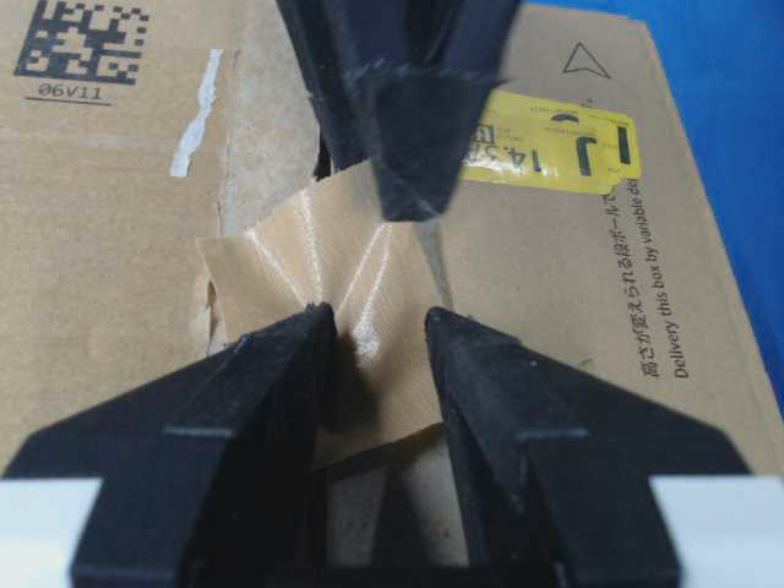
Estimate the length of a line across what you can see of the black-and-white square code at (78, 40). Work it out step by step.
Actual size ≈ 3.0 cm
Edges: (27, 36), (143, 46)
Size in pixels = √((143 - 27)² + (46 - 36)²) = 116 px
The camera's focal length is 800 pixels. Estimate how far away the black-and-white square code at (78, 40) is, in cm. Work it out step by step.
Distance = focal length · actual size / size in pixels = 800 · 3.0 / 116 = 20.7 cm
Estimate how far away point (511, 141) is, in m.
0.212
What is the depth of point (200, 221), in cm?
18.6
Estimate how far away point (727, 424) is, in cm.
17.4
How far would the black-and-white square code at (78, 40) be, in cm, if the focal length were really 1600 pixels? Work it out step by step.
Distance = focal length · actual size / size in pixels = 1600 · 3.0 / 116 = 41.4 cm
